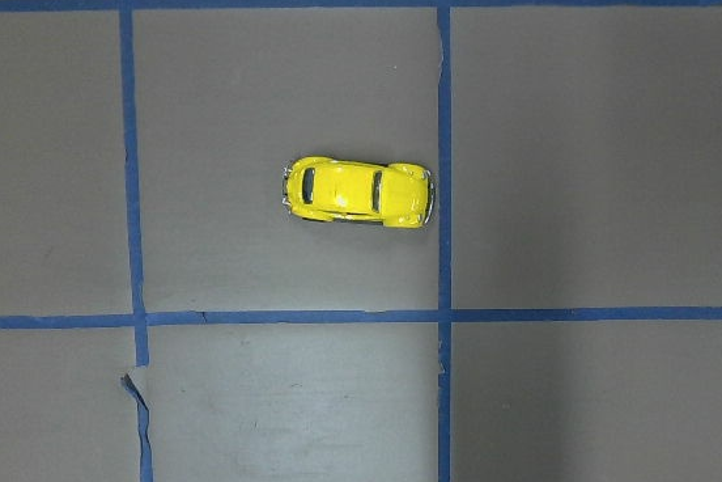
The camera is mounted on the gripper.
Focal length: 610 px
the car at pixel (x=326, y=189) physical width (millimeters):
43
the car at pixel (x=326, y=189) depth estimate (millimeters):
438
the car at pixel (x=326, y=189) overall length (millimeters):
113
